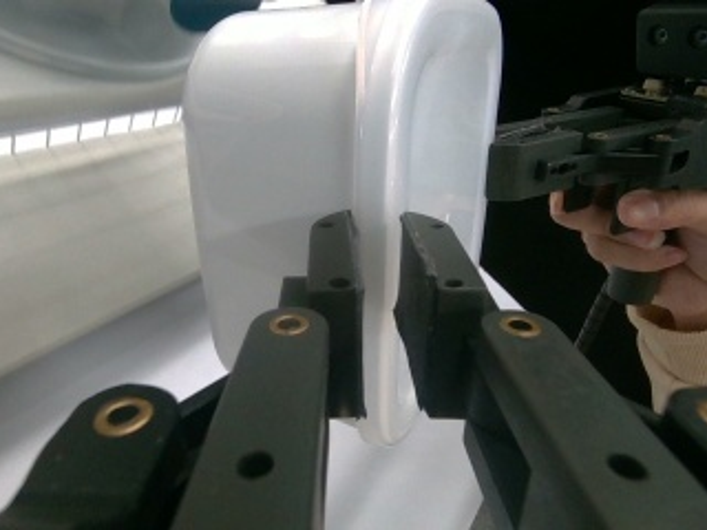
### Please identify which of point (270, 347) and the container at (339, 166) is nearest the camera.
Point (270, 347)

### How far does the camera sit from point (526, 398)?
6.2 centimetres

### In this picture, how far from the camera is point (389, 341)?
13.6 centimetres

### Is it point (484, 387) or point (301, 100) that's closer to the camera?
Point (484, 387)

### Is point (484, 51) at a shallower depth than point (593, 228)?
Yes

### If you measured straight from the container at (339, 166) to point (301, 100) with a ruler, what would you get?
2.2 centimetres

